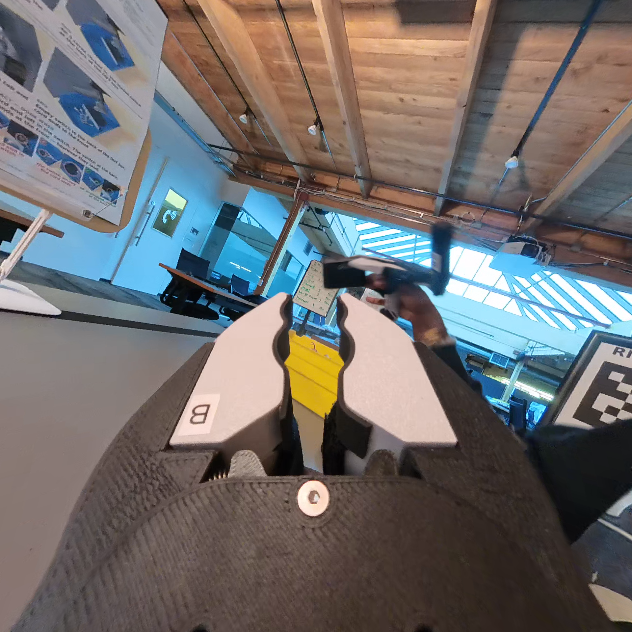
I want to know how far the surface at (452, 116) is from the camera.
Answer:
around 112.1 inches
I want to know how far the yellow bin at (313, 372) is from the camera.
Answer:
around 19.0 inches
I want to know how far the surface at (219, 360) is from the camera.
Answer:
around 3.4 inches
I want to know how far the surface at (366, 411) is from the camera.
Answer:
around 2.7 inches
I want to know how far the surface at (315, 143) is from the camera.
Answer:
around 168.7 inches
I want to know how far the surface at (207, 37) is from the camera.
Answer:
around 127.3 inches
